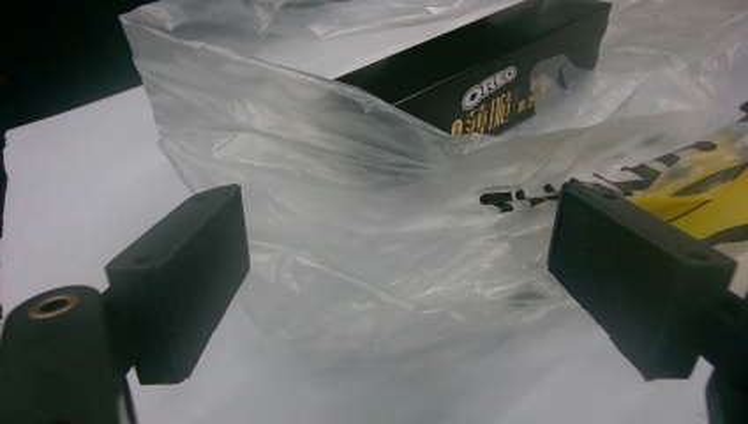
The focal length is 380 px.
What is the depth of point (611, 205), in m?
0.085
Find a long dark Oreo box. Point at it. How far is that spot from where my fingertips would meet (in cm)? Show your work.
Where the fingertips would meet: at (408, 234), depth ≈ 11.2 cm
Long dark Oreo box: at (456, 80), depth ≈ 19.4 cm
Ahead = object depth - fingertip depth = 19.4 - 11.2 = 8.2 cm
Right of the fingertips ≈ 3.2 cm
Down from the fingertips ≈ -7.3 cm
Straight-line distance = sqrt(ahead^2 + right^2 + down^2) = sqrt(8.2^2 + 3.2^2 + (-7.3)^2) = 11.4 cm
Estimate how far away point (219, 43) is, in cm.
19.5
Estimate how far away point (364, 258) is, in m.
0.170
